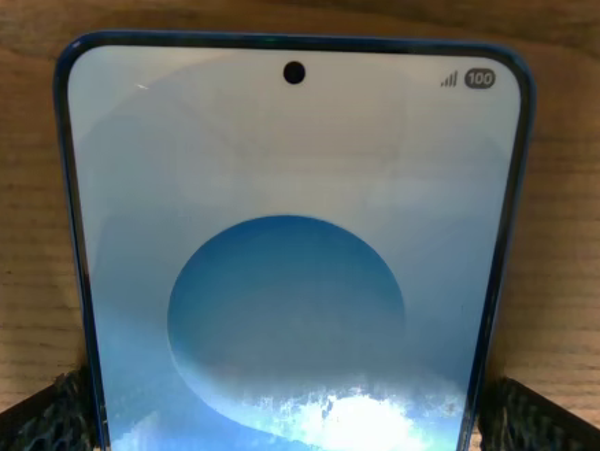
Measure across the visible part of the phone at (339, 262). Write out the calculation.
Actual size ≈ 8.0 cm
Edge pixels: (77, 262), (503, 262)
Size in pixels = 503 - 77 = 426 px
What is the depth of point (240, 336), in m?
0.087
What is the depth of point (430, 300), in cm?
8.5
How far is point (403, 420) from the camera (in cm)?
9.4
